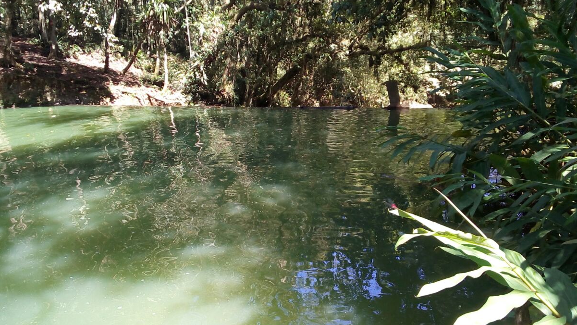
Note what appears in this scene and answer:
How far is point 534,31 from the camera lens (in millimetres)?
5559

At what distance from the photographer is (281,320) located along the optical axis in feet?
8.48

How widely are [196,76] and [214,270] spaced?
18166 mm

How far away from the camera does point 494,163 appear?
2.70m

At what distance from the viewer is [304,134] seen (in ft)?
31.3

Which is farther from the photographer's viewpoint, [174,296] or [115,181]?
[115,181]

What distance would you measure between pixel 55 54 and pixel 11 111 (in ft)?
27.6

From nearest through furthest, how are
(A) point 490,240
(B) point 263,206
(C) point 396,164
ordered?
(A) point 490,240 < (B) point 263,206 < (C) point 396,164

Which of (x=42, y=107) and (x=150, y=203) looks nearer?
(x=150, y=203)

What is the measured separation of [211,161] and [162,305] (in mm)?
4068

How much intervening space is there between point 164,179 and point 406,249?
11.4 ft

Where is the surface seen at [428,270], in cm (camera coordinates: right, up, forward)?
(107, -83, 314)

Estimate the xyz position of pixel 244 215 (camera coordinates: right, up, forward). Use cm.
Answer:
(-46, -56, 430)

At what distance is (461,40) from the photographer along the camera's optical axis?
4.34 m

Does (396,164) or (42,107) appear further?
(42,107)

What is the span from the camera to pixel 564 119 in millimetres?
3049

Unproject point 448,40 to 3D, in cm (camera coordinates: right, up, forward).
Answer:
(582, 445, 1491)

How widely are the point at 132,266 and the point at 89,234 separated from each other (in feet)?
2.84

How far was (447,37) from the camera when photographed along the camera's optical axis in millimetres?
16286

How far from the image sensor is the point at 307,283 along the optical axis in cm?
301

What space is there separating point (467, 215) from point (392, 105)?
44.5 feet

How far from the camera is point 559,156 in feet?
8.04

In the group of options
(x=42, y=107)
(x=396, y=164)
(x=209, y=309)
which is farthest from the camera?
(x=42, y=107)
